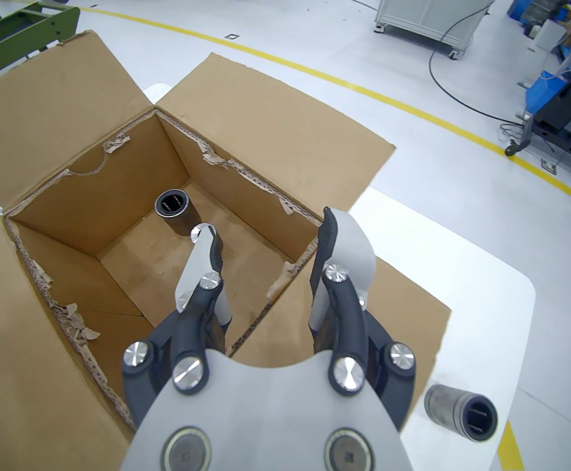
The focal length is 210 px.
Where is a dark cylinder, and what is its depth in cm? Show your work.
Position in the image: (173, 205)
Edges: (167, 223), (190, 201)
Size in pixels = √((190 − 167)² + (223 − 201)²) = 32 px
Real size ≈ 4.8 cm
Distance = focal length × real size ÷ size in pixels = 210 × 4.8 ÷ 32 = 31.5 cm
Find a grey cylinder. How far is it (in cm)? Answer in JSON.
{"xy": [465, 412], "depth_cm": 20.9}
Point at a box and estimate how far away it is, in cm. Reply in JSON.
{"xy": [92, 267], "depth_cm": 30.8}
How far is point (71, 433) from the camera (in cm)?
13.3
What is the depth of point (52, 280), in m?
0.200
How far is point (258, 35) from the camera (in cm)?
215.3
